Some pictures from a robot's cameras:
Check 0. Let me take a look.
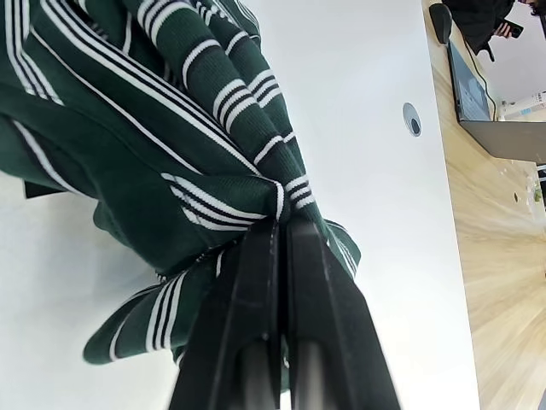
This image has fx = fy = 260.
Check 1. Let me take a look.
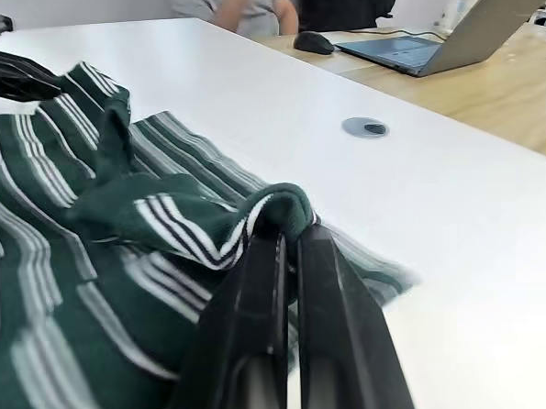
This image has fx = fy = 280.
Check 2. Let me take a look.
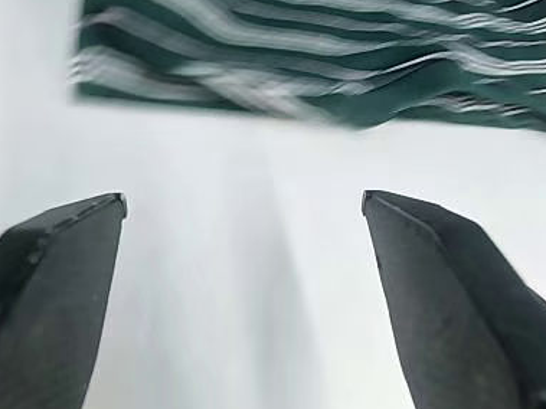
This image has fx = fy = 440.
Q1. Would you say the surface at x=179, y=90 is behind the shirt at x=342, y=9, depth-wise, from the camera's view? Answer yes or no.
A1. no

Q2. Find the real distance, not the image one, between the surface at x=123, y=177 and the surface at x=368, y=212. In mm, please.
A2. 90 mm

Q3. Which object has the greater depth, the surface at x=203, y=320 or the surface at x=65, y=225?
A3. the surface at x=203, y=320

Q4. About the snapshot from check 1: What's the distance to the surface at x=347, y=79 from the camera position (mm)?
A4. 473 mm

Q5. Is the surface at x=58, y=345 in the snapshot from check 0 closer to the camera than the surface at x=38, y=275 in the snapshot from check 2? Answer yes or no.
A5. no

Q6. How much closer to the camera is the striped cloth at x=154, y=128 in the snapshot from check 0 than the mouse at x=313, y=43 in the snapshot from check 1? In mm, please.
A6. 566 mm

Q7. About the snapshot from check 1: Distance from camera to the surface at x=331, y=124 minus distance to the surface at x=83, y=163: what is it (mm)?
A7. 108 mm

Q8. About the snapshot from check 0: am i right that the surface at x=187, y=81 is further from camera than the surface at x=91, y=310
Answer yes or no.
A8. no

